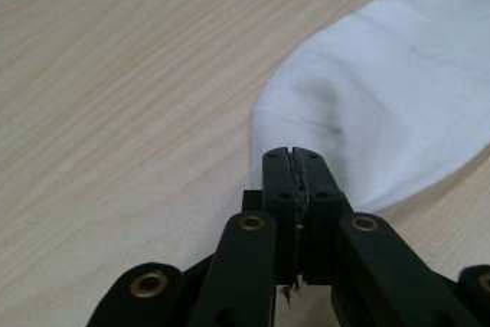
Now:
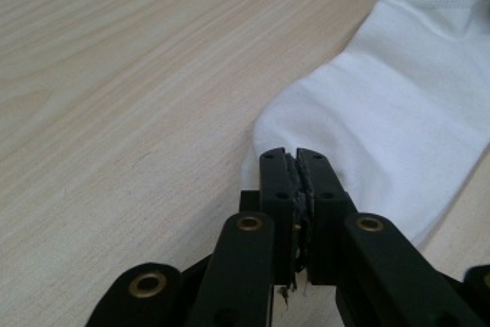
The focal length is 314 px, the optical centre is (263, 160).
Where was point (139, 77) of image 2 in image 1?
hidden
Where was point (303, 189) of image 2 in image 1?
on the gripper
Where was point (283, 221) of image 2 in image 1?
on the gripper
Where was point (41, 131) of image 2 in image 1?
hidden
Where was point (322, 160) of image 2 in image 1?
on the gripper
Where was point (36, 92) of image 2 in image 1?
[161, 237]
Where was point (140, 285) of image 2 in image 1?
on the gripper
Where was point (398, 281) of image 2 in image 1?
on the gripper
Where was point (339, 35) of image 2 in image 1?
out of view
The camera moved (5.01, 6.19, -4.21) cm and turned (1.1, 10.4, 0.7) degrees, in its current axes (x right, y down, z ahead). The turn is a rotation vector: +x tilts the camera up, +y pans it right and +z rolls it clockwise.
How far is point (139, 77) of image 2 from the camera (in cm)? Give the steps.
Same point in image 1: hidden, so can't triangulate
Estimated depth ~ 15.3 cm
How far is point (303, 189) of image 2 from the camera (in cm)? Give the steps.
Same point in image 1: it moves with the camera, so can't triangulate
Estimated depth ~ 8.8 cm
